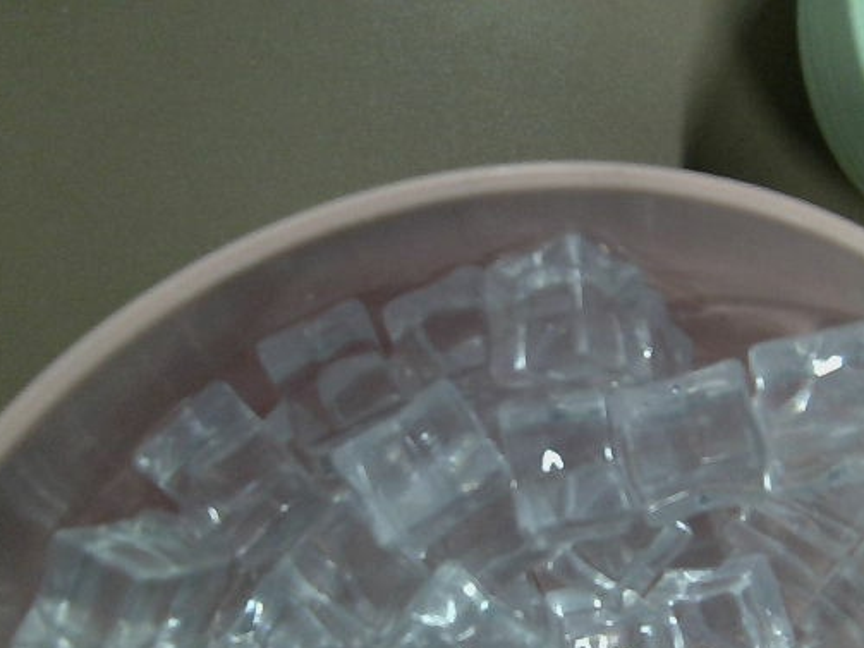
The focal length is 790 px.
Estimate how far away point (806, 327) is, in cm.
13.5
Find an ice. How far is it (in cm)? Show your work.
Location: (687, 435)
Edges: (623, 460), (754, 426)
Span in pixels = sqrt((754 - 623)**2 + (460 - 426)**2) = 135 px
True span ~ 2.3 cm
Distance from the camera = focal length * true span / span in pixels = 790 * 2.3 / 135 = 13.5 cm
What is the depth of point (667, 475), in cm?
14.2
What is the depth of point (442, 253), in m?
0.124
